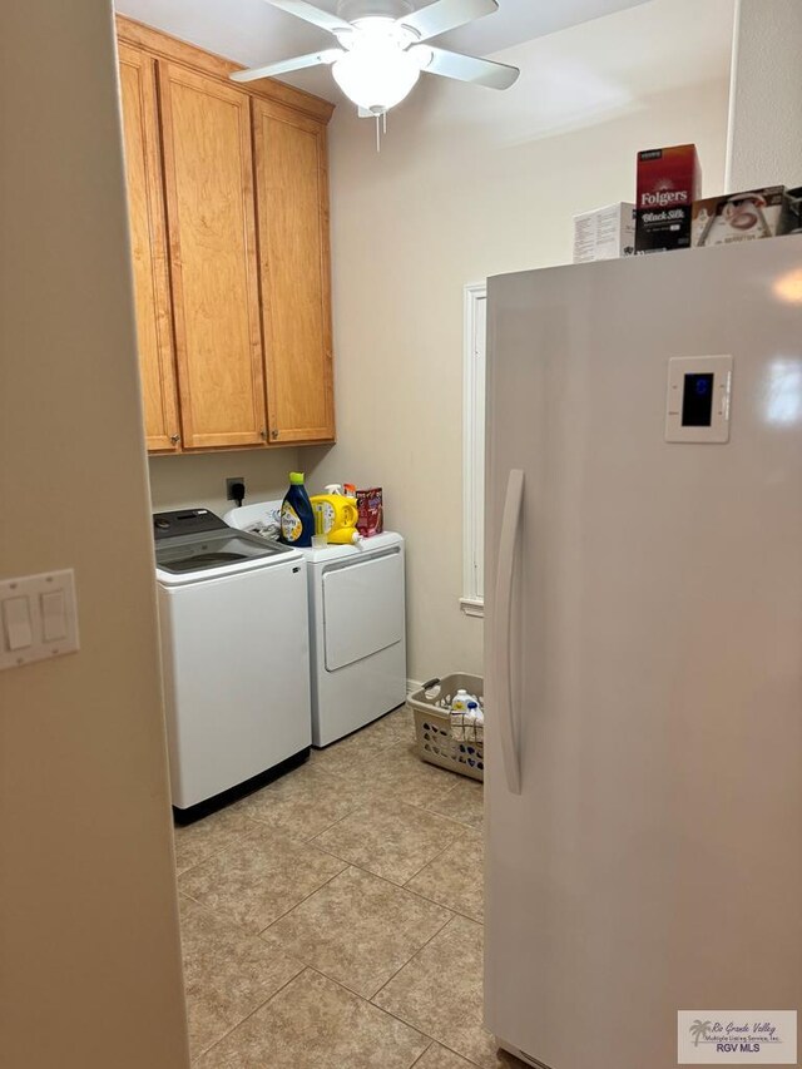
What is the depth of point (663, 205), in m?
1.29
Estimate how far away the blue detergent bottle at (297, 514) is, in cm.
306.8
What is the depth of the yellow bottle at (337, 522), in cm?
313.1
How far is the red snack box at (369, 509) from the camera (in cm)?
331.6
